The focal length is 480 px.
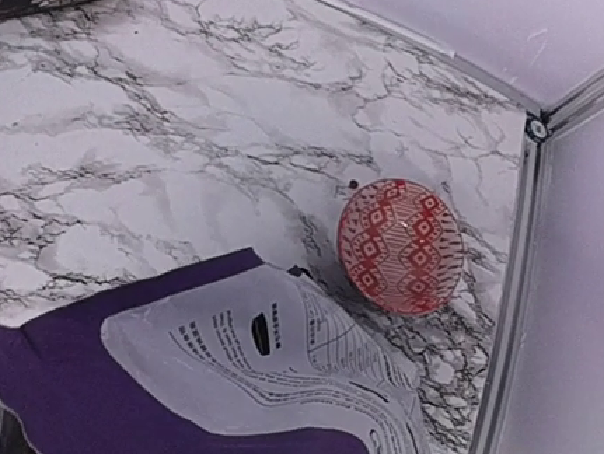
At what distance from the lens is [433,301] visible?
0.393 m

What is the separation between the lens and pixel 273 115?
465 millimetres

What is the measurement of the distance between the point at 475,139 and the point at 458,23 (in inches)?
5.80

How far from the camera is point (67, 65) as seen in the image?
1.402ft

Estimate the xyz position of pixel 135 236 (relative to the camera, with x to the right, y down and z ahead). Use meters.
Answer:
(-0.143, 0.007, 0.398)

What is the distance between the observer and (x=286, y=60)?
49.0cm

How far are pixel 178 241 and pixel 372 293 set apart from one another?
17.3cm

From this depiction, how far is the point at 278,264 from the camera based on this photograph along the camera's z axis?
0.421m

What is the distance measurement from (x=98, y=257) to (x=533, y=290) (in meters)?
0.463

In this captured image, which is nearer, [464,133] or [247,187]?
[247,187]

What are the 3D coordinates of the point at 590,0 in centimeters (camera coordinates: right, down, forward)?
(30.8, -25.4, 42.3)

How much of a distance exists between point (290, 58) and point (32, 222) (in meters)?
0.302

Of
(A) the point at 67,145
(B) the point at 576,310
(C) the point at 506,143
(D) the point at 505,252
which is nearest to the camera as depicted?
(A) the point at 67,145

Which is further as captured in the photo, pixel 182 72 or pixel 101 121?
pixel 182 72

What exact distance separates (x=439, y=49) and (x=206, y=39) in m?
0.280

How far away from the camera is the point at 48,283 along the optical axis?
1.203ft

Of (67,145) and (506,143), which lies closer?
(67,145)

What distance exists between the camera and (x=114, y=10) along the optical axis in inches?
18.04

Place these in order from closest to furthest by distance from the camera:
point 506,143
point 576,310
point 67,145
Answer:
point 67,145, point 576,310, point 506,143

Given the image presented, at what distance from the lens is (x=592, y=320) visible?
0.413 metres

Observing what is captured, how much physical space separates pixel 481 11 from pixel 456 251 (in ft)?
0.975

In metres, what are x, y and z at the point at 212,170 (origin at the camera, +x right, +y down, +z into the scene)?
(-0.081, -0.051, 0.433)

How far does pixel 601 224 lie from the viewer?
45.2cm
